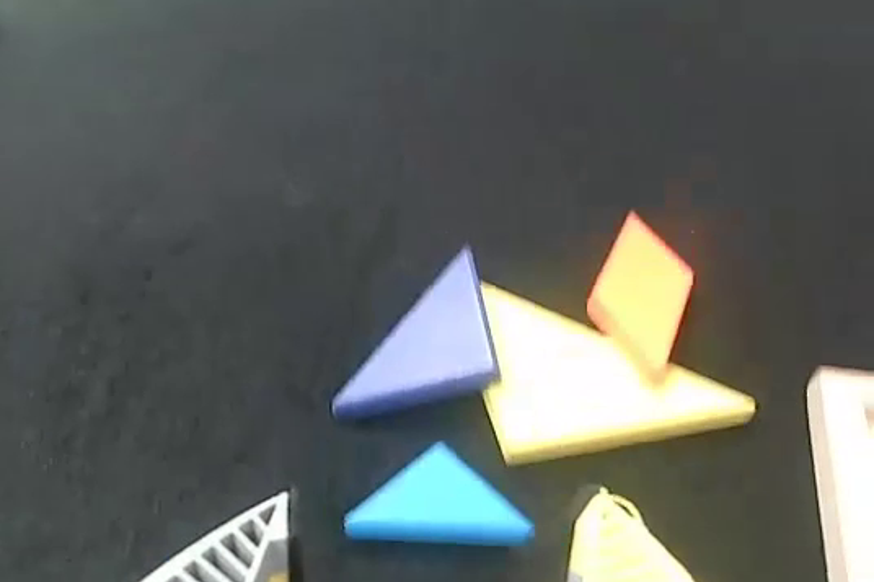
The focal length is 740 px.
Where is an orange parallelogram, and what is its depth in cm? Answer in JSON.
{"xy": [643, 291], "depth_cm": 22.1}
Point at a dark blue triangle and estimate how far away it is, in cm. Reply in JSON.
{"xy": [428, 344], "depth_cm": 21.4}
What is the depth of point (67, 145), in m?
0.301
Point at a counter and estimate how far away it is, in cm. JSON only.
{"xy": [75, 242], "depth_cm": 26.8}
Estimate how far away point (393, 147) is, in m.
0.286
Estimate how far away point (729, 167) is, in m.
0.266
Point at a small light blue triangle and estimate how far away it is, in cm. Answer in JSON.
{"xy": [434, 515], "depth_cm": 18.9}
